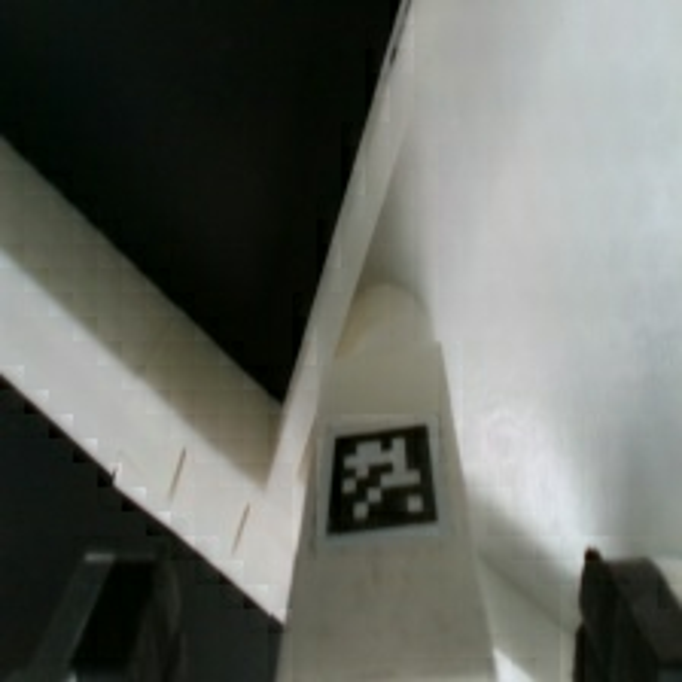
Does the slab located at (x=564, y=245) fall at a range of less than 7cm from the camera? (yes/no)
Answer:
no
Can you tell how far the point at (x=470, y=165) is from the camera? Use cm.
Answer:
13.5
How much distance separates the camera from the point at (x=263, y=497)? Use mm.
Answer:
133
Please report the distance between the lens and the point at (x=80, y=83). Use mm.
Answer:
141
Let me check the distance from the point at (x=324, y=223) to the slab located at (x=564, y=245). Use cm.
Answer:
7.0
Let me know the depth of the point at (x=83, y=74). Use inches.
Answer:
5.5
